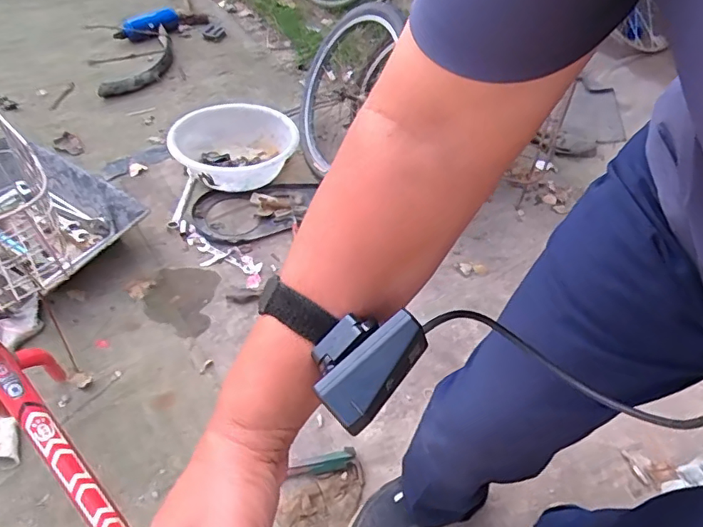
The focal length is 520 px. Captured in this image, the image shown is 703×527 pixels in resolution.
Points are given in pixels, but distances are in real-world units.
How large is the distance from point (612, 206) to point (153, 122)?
140.8 cm

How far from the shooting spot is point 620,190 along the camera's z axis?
437 mm

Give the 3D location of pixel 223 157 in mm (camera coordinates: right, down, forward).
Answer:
(-360, -297, 1447)

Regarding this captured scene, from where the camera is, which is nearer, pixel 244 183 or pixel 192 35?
pixel 244 183

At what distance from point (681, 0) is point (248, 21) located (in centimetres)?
201.9

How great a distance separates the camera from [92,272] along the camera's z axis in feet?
3.67

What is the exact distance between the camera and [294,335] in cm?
29.6

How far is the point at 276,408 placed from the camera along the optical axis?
29.9cm

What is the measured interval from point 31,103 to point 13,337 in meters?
0.78

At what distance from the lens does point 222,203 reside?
1334 mm

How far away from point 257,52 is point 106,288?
110.0cm

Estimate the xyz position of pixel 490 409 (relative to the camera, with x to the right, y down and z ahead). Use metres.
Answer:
(0.131, 0.137, 0.486)

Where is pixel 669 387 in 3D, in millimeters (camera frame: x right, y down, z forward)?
(281, 110, 456)

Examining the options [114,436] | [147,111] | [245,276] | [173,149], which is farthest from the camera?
[147,111]

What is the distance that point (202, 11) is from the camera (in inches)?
76.07

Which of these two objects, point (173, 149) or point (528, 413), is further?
point (173, 149)

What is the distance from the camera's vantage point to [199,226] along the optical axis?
1298mm

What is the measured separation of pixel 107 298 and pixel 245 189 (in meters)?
0.44

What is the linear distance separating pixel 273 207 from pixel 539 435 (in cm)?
98.6

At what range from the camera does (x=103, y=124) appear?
1493 millimetres

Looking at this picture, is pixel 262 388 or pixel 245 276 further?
pixel 245 276

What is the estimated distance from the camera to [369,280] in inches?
11.82

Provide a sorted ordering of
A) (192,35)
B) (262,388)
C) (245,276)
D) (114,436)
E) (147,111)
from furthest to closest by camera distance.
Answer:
(192,35)
(147,111)
(245,276)
(114,436)
(262,388)
